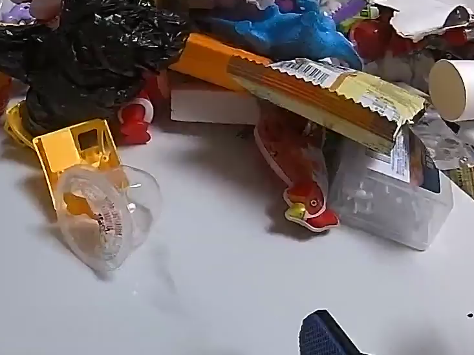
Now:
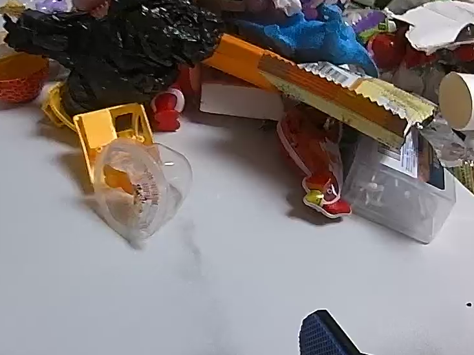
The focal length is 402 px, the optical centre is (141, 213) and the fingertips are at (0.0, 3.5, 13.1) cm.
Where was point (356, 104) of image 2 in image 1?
[338, 106]
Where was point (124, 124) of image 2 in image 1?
[89, 141]
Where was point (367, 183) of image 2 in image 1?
[355, 190]
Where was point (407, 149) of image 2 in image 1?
[398, 149]
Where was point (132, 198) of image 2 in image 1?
[97, 226]
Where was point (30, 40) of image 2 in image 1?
out of view
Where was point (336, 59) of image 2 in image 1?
[316, 53]
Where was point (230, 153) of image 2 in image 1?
[206, 164]
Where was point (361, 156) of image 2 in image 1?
[347, 162]
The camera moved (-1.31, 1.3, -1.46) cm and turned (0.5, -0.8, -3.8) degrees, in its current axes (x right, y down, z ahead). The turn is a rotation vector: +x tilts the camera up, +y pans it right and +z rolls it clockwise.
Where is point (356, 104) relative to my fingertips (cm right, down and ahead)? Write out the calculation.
Match in image 1: (338, 106)
Lens distortion: too large to triangulate
Estimated depth ≈ 16.4 cm
Right of the camera ≈ 10.1 cm
Down from the camera ≈ -5.1 cm
Offset = (right, down, depth) - fingertips = (10.1, -5.1, 16.4) - (0.0, 3.5, 13.1) = (10.1, -8.6, 3.3) cm
Between the fingers? no
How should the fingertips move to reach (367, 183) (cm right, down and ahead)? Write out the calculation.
Match in image 1: (355, 190)
Lens distortion: too large to triangulate
Estimated depth ≈ 18.7 cm
Right of the camera ≈ 11.9 cm
Down from the camera ≈ -1.6 cm
Offset = (right, down, depth) - fingertips = (11.9, -1.6, 18.7) - (0.0, 3.5, 13.1) = (11.9, -5.1, 5.6) cm
Between the fingers? no
